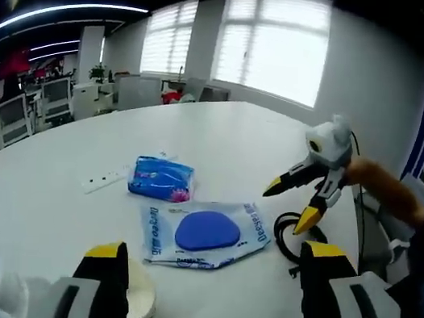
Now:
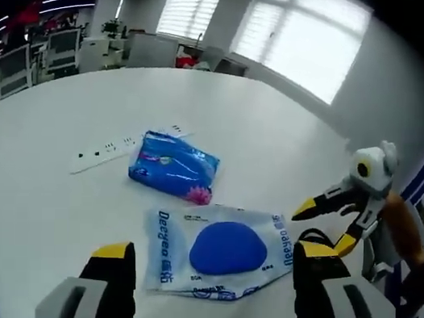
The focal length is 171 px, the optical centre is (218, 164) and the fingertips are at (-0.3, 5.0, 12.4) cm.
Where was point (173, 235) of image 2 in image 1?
[161, 223]
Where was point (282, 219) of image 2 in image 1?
[253, 206]
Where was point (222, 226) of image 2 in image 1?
[200, 215]
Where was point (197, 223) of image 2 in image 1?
[179, 214]
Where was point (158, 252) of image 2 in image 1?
[150, 232]
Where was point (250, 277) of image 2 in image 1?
[226, 251]
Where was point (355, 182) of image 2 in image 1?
[314, 158]
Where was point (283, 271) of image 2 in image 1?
[257, 247]
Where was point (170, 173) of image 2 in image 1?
[158, 184]
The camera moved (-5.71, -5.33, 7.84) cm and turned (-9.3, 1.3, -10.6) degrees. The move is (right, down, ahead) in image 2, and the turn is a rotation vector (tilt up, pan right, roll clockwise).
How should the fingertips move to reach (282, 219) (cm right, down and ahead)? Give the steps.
Same point in image 1: (253, 206)
Lens distortion: too large to triangulate
Depth ≈ 26.4 cm
Right of the camera ≈ 10.9 cm
Down from the camera ≈ 9.1 cm
Offset = (right, down, depth) − fingertips = (10.9, 9.1, 26.4) − (-0.3, 5.0, 12.4) = (11.2, 4.1, 14.0) cm
Between the fingers? no
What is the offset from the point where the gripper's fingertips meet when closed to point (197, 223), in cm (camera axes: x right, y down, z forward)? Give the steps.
Same point in image 1: (179, 214)
Lens distortion: small
Corrected for the turn = (179, 214) rotated by (9.3, -1.3, 10.6) degrees = (170, 177)
Shift in y = 177 − 223 = -46 px
Pixels from centre = 177 − 164 = 13 px
Depth = (focal length × move down − pixels from centre × move ahead) ÷ shift = (171 × (-5.33) − 13 × 7.84) ÷ (-46) = (-911.43 − 101.92) ÷ (-46) = -1013.35 ÷ (-46) = 22.0 cm
Right of the camera ≈ -2.8 cm
Down from the camera ≈ 7.9 cm
Offset = (right, down, depth) − fingertips = (-2.8, 7.9, 22.0) − (-0.3, 5.0, 12.4) = (-2.5, 2.9, 9.6) cm
Between the fingers? no
